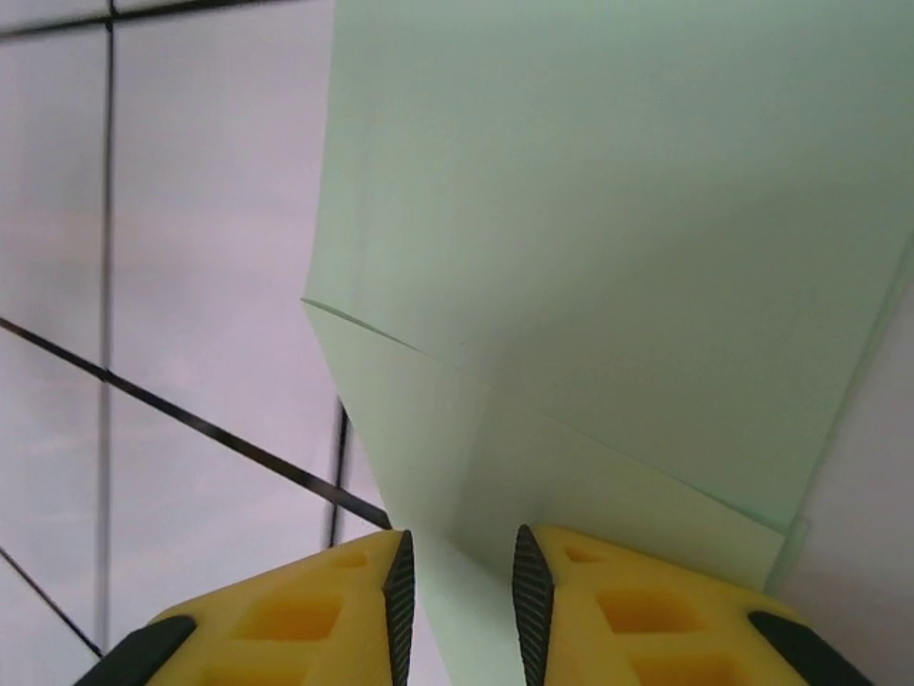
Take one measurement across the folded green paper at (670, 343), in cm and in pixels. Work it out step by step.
Real size ~ 9.1 cm
Endpoints: (320, 343), (864, 343)
Size in the image = 864 - 320 = 544 px
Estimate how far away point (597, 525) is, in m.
0.09
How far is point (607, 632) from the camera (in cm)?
6.0
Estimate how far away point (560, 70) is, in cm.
8.3
